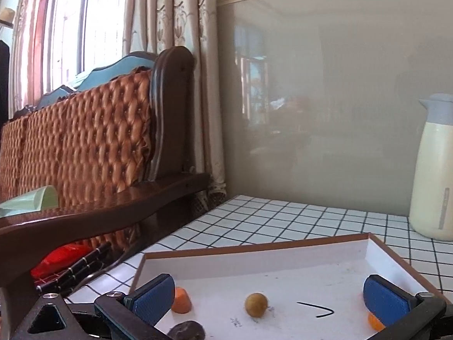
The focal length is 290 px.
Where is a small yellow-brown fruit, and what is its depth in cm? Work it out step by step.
Position in the image: (257, 305)
Opposite edges: (246, 299), (266, 311)
Size in the image = sqrt((266 - 246)^2 + (311 - 299)^2) = 23 px
True size: about 2.6 cm
Distance = focal length * true size / size in the image = 290 * 2.6 / 23 = 32.8 cm
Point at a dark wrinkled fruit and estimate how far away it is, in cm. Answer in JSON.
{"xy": [187, 332], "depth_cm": 24.8}
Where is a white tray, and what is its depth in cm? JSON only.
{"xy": [255, 260], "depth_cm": 39.3}
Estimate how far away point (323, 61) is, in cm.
60.7
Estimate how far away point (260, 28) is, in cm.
63.7
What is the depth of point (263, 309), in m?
0.310
